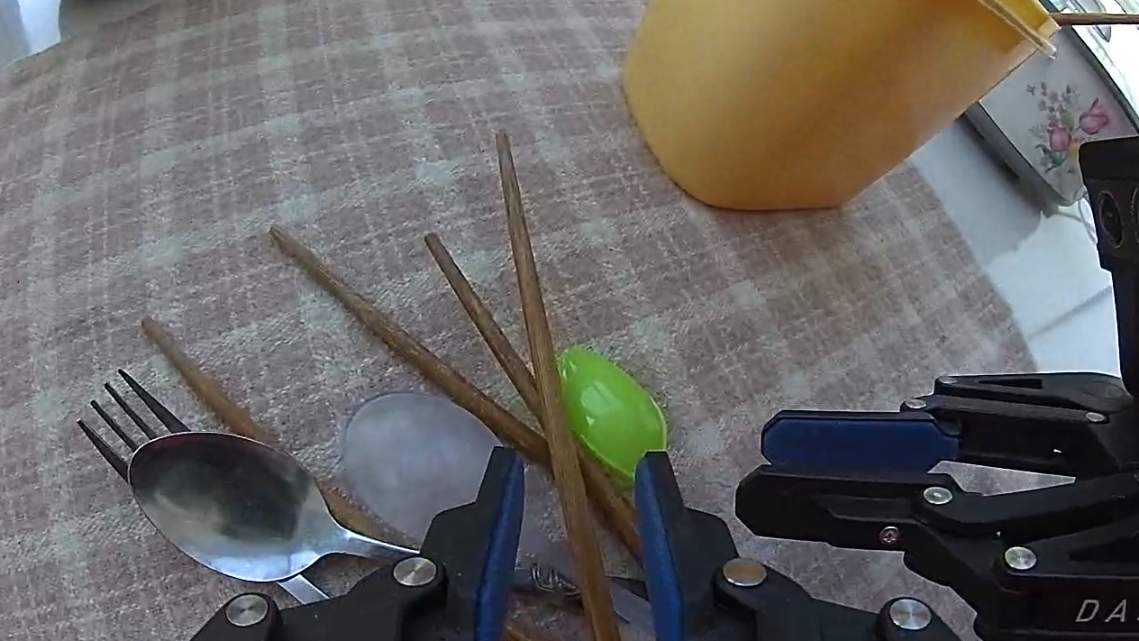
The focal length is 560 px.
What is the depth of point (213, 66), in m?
0.170
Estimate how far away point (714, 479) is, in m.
0.166
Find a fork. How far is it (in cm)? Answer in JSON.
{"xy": [162, 406], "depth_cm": 11.4}
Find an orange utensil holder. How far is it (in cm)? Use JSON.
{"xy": [806, 26], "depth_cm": 13.2}
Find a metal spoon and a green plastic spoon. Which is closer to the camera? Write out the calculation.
Metal spoon: at (231, 505), depth ≈ 10.7 cm
Green plastic spoon: at (605, 409), depth ≈ 14.9 cm
Compare the depths: 10.7 < 14.9
Closer: metal spoon
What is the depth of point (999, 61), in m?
0.133
